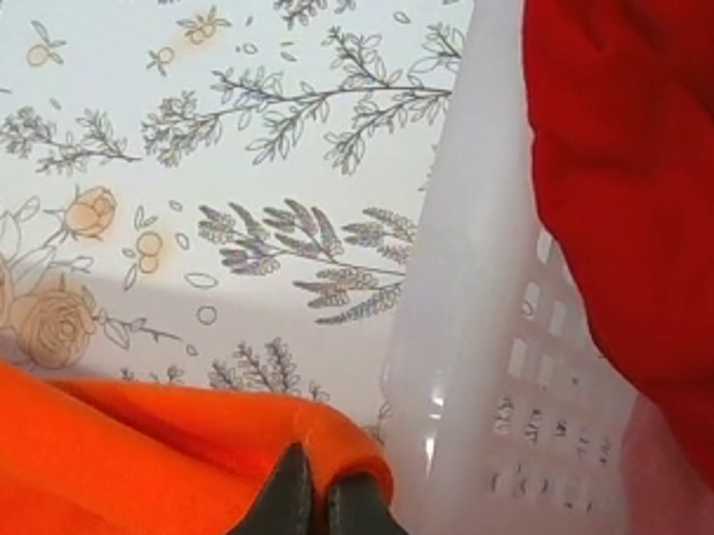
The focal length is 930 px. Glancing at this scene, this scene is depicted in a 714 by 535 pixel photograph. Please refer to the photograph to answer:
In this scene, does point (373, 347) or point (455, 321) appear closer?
point (455, 321)

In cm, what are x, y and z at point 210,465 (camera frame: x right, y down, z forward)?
(-3.0, 4.1, 18.8)

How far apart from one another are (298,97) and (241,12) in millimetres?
38

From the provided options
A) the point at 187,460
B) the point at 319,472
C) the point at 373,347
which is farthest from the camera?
the point at 373,347

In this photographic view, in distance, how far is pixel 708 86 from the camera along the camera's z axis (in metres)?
0.144

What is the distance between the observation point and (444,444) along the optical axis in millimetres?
146

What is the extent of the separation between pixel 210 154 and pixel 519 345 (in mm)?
164

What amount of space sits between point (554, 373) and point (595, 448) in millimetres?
31

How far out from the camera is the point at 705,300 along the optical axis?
13.9cm

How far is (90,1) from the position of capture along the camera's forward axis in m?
0.326

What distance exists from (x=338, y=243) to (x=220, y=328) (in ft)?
0.146

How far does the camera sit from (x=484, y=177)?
0.503 feet

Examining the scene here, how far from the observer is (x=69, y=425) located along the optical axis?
194mm

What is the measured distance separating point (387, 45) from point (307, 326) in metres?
0.088

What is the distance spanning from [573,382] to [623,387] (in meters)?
0.026

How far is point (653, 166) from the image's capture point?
14.8 cm

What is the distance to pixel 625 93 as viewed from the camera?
0.479ft

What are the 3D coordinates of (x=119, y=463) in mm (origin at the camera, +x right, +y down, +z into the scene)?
(-49, 41, 188)

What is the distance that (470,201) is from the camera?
15.3 cm

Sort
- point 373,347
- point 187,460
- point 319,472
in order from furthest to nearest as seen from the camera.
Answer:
point 373,347
point 187,460
point 319,472

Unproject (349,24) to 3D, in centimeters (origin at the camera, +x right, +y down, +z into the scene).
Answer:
(-0.2, -7.4, 29.2)

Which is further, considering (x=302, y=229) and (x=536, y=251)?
(x=302, y=229)

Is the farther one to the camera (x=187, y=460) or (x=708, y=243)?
(x=187, y=460)
